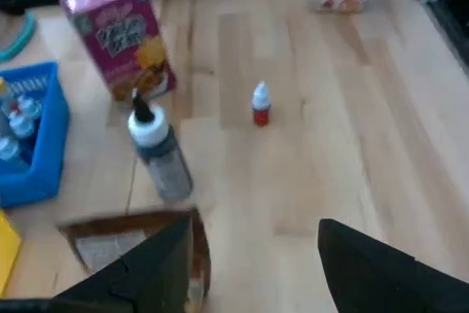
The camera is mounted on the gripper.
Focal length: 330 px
If you traced a finger across the picture starting from its right side, would it hit the white cap @ (260, 102) after the bottle @ (151, 130)?
no

From the camera's view, to catch the white cap @ (260, 102) before it topples sideways into the bottle @ (151, 130), put the support on its left or right side?
left

Working up from the photo's lower edge, would the seasoning packet @ (110, 14) be met sooner than the bottle @ (151, 130)?
no

